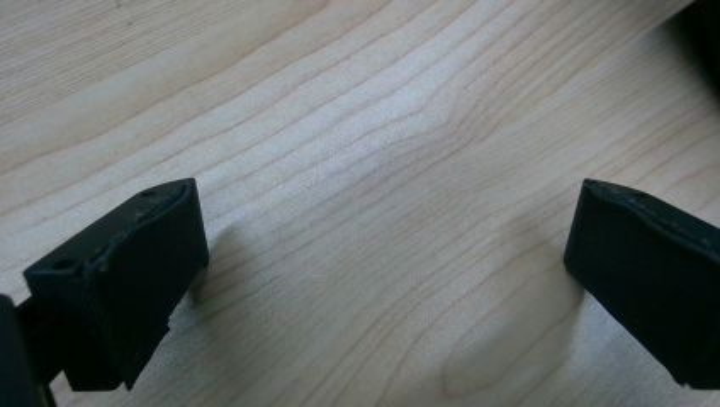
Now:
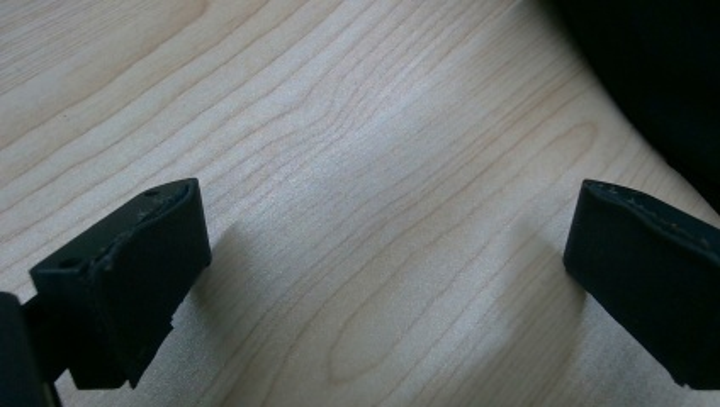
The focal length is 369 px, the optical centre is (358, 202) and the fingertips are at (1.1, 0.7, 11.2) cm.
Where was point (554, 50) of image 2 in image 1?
[686, 84]
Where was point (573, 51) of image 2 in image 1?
[706, 88]
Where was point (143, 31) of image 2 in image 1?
[266, 17]
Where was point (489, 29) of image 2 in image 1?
[618, 55]
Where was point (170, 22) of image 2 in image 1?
[294, 11]
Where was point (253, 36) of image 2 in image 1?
[376, 34]
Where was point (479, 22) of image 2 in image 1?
[607, 46]
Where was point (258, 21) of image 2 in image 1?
[380, 19]
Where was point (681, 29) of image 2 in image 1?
out of view
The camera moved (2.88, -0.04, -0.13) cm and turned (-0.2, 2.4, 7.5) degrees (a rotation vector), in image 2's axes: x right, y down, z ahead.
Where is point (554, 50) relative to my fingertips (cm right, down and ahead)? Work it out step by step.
Match in image 1: (686, 84)
Lens distortion: small
Corrected for the turn = (686, 84) rotated by (0.2, -2.4, -7.5) degrees = (642, 47)
Parallax in x = 642 - 554 = 88 px
Pixels from centre = 642 - 358 = 284 px
Depth = (focal length * move right - pixels from centre * move ahead) / parallax = (369 * 2.88 - 284 * (-0.13)) / 88 = (1062.72 - (-36.92)) / 88 = 1099.64 / 88 = 12.5 cm
Right of the camera = (x - centre x) * depth / focal length = (554 - 358) * 12.5 / 369 = 6.6 cm
Down from the camera = (y - centre y) * depth / focal length = (50 - 202) * 12.5 / 369 = -5.1 cm
Offset = (right, down, depth) - fingertips = (6.6, -5.1, 12.5) - (1.1, 0.7, 11.2) = (5.5, -5.8, 1.3) cm
If I closed now, would that point be between the fingertips? no
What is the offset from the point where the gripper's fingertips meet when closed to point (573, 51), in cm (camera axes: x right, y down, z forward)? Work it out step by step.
Match in image 1: (706, 88)
Lens distortion: small
Corrected for the turn = (706, 88) rotated by (0.2, -2.4, -7.5) degrees = (661, 49)
Parallax in x = 661 - 573 = 88 px
Pixels from centre = 661 - 358 = 303 px
Depth = (focal length * move right - pixels from centre * move ahead) / parallax = (369 * 2.88 - 303 * (-0.13)) / 88 = (1062.72 - (-39.39)) / 88 = 1102.11 / 88 = 12.5 cm
Right of the camera = (x - centre x) * depth / focal length = (573 - 358) * 12.5 / 369 = 7.3 cm
Down from the camera = (y - centre y) * depth / focal length = (51 - 202) * 12.5 / 369 = -5.1 cm
Offset = (right, down, depth) - fingertips = (7.3, -5.1, 12.5) - (1.1, 0.7, 11.2) = (6.2, -5.8, 1.3) cm
If I closed now, would that point be between the fingertips? no
